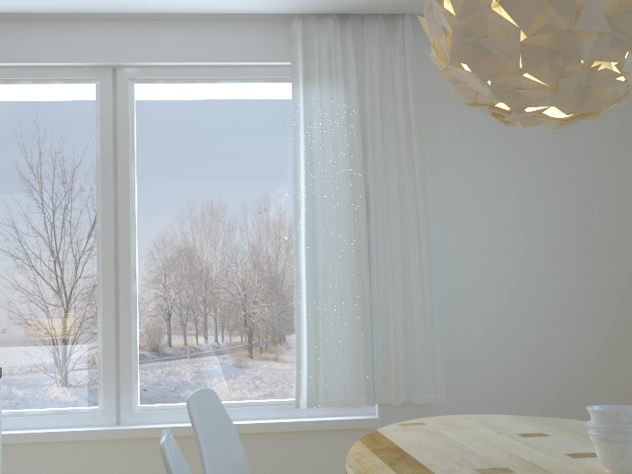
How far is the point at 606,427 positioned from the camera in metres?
1.96

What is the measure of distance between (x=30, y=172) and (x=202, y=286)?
1.11 metres

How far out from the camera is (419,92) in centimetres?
434

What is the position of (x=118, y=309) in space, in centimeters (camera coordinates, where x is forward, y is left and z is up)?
(411, 106, -39)

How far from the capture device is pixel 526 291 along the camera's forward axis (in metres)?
4.33

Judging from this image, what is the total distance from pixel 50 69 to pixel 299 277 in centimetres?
175

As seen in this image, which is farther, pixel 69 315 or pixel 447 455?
pixel 69 315

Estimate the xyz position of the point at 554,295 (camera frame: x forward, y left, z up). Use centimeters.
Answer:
(435, -130, -32)

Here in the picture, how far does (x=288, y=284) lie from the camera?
424 centimetres

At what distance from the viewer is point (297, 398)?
4.05m

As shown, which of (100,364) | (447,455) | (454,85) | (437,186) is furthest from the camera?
(437,186)

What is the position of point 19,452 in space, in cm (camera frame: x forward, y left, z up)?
(387, 150, -109)

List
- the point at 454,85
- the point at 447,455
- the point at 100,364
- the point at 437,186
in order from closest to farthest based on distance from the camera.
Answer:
the point at 454,85 → the point at 447,455 → the point at 100,364 → the point at 437,186

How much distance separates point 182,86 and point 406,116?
124 cm

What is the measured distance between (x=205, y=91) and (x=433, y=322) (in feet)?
5.76

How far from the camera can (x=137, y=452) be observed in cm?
396

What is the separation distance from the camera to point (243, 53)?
4.21m

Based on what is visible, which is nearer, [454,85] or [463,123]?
[454,85]

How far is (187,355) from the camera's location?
413cm

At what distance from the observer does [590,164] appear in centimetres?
444

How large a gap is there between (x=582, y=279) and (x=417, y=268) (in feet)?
3.11

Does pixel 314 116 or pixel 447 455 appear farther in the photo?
pixel 314 116

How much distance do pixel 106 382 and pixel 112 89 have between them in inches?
62.3
